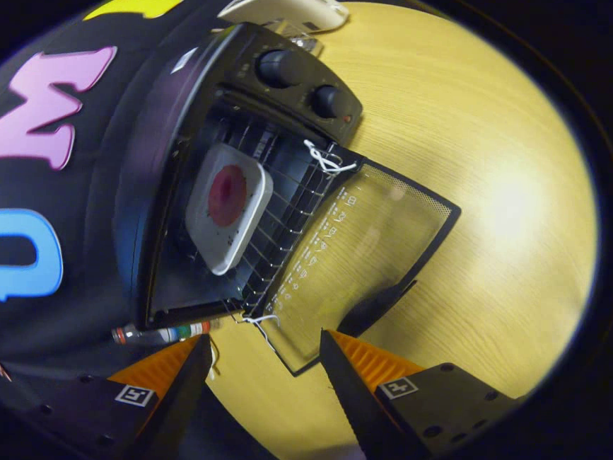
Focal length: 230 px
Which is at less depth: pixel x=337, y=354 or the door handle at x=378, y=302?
pixel x=337, y=354

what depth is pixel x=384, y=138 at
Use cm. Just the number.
23.1

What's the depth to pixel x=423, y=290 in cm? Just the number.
20.8

